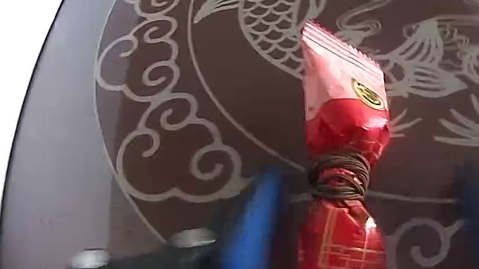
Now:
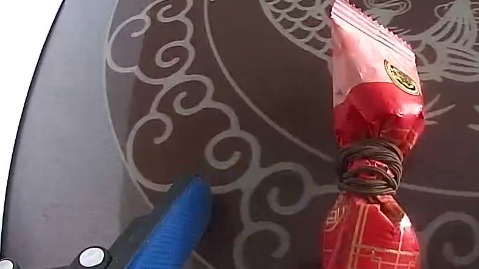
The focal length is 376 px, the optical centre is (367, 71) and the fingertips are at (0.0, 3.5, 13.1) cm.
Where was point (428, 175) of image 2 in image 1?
[395, 184]
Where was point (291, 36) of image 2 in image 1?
[268, 56]
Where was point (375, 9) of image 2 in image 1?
[346, 30]
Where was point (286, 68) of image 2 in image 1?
[264, 87]
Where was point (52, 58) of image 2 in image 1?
[44, 76]
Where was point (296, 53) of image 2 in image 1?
[273, 73]
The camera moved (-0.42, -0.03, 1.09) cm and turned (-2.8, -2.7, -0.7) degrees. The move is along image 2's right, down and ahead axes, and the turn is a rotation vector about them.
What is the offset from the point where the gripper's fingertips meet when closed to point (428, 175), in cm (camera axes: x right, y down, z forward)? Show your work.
Match in image 1: (395, 184)
Lens distortion: small
Corrected for the turn = (395, 184) rotated by (2.8, 2.7, 0.7) degrees = (411, 165)
Parallax in x = 411 - 428 = -17 px
Pixels from centre = 411 - 367 = 44 px
Depth = (focal length × move right - pixels from centre × move ahead) / parallax = (376 × (-0.42) - 44 × 1.09) / (-17) = (-157.92 - 47.96) / (-17) = -205.88 / (-17) = 12.1 cm
Right of the camera ≈ 2.0 cm
Down from the camera ≈ 3.5 cm
From the fingertips = (right, down, depth) - fingertips = (2.0, 3.5, 12.1) - (0.0, 3.5, 13.1) = (2.0, 0.0, -1.0) cm
Between the fingers? maybe
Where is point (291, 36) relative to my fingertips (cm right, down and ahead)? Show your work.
Match in image 1: (268, 56)
Lens distortion: small
Corrected for the turn = (268, 56) rotated by (2.8, 2.7, 0.7) degrees = (287, 37)
Parallax in x = 287 - 291 = -4 px, too small to triangulate
Depth by eye ≈ 14.9 cm
Right of the camera = (x - centre x) × depth / focal length = (291 - 367) × 14.9 / 376 = -3.0 cm
Down from the camera = (y - centre y) × depth / focal length = (36 - 71) × 14.9 / 376 = -1.4 cm
From the fingertips = (right, down, depth) - fingertips = (-3.0, -1.4, 14.9) - (0.0, 3.5, 13.1) = (-3.0, -4.9, 1.8) cm
Between the fingers? no
